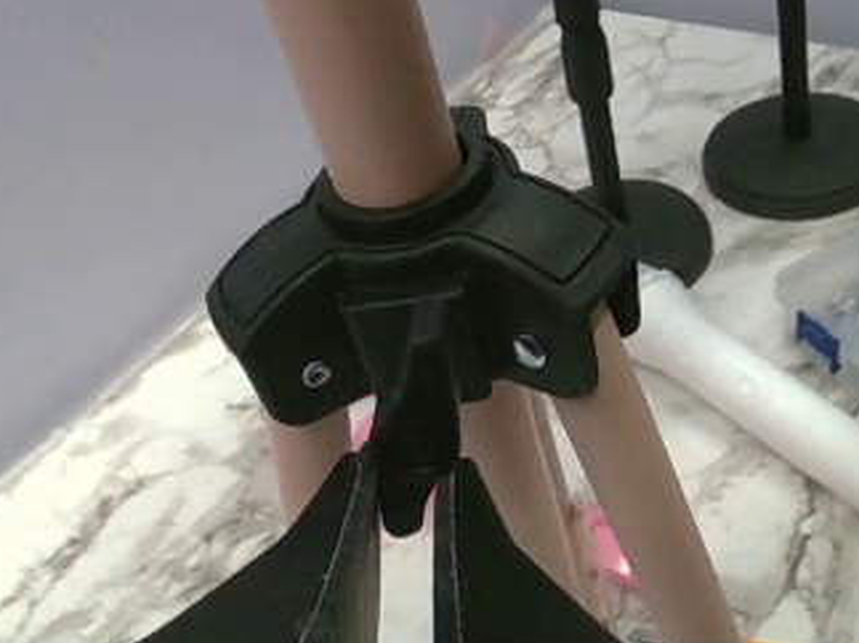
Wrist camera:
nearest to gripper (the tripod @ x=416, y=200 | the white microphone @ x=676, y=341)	tripod
